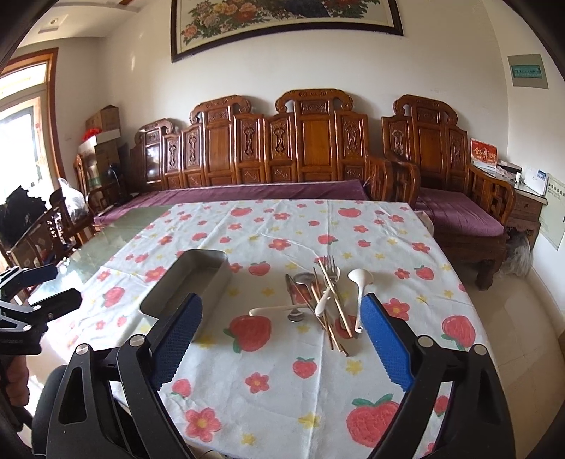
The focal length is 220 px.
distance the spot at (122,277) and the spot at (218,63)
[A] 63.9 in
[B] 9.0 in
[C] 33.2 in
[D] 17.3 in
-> A
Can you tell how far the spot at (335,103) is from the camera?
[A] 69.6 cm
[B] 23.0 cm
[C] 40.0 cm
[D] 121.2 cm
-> D
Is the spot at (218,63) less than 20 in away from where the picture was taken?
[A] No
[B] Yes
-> A
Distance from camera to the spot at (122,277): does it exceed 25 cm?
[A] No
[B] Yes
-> B
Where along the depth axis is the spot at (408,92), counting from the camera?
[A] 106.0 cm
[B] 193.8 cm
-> A
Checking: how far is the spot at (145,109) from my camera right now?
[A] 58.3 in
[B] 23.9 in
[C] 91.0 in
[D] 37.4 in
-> A
